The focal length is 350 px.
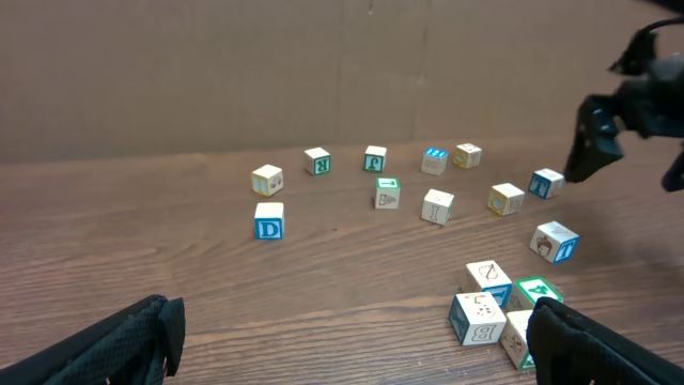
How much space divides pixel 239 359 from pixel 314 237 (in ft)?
0.527

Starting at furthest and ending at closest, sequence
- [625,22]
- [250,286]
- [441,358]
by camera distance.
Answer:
[625,22] → [250,286] → [441,358]

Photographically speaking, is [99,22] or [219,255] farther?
[99,22]

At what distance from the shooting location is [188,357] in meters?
0.262

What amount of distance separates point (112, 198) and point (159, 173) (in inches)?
3.11

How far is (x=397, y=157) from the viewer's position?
1.961 feet

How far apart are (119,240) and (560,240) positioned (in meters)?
0.474

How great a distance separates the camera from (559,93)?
680mm

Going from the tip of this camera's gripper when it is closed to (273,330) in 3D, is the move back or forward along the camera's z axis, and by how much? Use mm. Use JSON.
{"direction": "forward", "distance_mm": 191}

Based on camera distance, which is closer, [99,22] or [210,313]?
[210,313]

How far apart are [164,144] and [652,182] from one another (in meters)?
0.798

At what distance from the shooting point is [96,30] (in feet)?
1.575

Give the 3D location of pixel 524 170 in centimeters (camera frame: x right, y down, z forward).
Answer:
(29.7, -3.8, 56.8)

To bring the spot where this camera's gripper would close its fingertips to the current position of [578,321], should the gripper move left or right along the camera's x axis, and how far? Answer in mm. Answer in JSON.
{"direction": "right", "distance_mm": 53}

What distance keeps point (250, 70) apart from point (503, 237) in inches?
17.30

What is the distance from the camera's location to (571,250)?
37.5 centimetres

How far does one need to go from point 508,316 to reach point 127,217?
422 millimetres

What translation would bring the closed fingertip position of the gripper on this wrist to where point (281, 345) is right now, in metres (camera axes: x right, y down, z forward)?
(-0.048, 0.087, 0.179)

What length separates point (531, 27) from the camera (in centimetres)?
60.5

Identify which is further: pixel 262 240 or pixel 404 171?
pixel 404 171

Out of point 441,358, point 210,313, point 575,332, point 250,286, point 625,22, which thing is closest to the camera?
point 575,332

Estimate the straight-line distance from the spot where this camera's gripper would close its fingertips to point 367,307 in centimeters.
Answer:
22.8

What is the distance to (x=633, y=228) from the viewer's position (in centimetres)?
43.5

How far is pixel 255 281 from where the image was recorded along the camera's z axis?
33.4 centimetres

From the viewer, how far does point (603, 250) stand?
39.4 centimetres

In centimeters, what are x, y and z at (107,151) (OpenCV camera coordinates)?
(-38.6, -7.0, 56.3)

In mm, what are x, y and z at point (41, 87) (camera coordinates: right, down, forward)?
(-440, -155, 500)
